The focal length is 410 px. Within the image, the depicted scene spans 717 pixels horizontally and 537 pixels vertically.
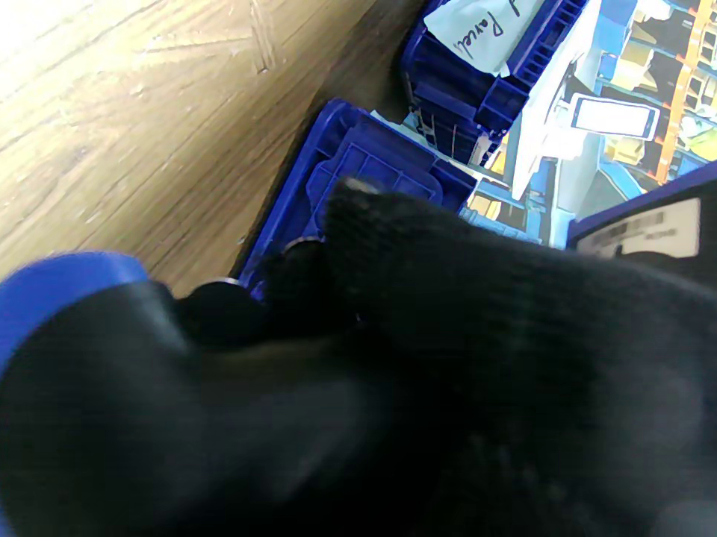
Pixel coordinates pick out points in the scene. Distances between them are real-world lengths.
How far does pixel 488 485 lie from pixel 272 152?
0.289m

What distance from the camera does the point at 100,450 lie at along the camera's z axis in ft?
0.192

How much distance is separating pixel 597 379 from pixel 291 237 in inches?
11.47

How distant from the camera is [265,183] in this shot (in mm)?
331

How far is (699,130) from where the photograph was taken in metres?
0.677

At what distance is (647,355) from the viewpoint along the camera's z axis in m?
0.059

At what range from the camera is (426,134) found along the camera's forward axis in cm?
52.6

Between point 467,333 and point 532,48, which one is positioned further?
point 532,48

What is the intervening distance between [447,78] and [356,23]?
13.5cm

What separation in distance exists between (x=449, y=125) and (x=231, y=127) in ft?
0.912

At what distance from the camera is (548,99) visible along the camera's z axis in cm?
70.5

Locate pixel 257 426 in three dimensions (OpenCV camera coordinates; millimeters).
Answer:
(-15, 24, 63)

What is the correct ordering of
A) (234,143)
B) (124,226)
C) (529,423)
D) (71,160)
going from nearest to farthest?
(529,423) → (71,160) → (124,226) → (234,143)

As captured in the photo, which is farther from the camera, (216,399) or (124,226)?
(124,226)

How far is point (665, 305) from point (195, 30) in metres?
0.204

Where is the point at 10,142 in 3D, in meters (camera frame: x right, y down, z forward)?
(-0.118, -0.043, 0.141)

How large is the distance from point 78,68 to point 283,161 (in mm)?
196

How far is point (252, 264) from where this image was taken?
357 mm

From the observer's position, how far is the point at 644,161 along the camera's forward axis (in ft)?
2.150

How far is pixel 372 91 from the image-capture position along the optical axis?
43.2 centimetres

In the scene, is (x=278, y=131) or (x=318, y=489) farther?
(x=278, y=131)

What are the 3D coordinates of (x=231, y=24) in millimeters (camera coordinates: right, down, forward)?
(-62, -119, 199)

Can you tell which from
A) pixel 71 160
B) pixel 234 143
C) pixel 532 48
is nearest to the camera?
pixel 71 160
